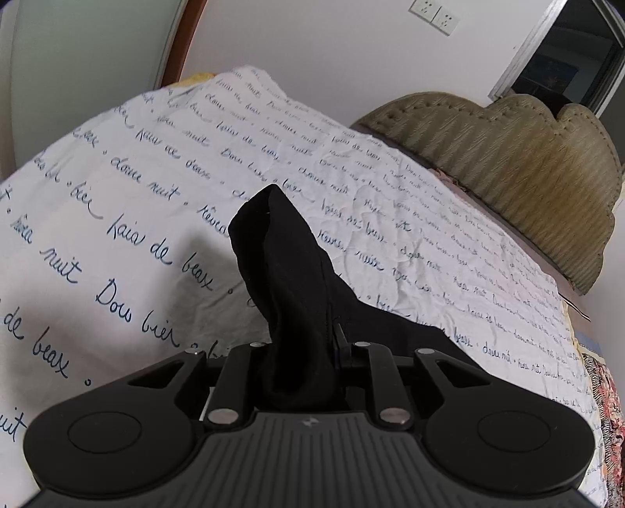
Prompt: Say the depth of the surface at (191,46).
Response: 0.840 metres.

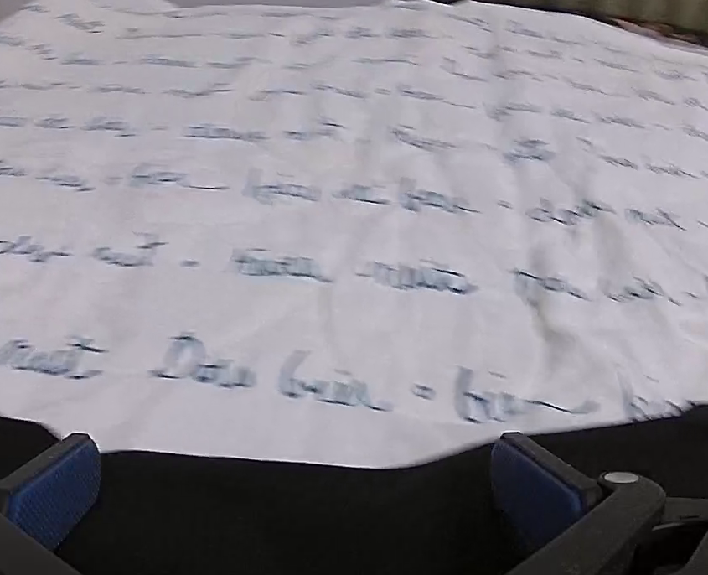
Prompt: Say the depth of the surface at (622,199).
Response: 0.319 metres.

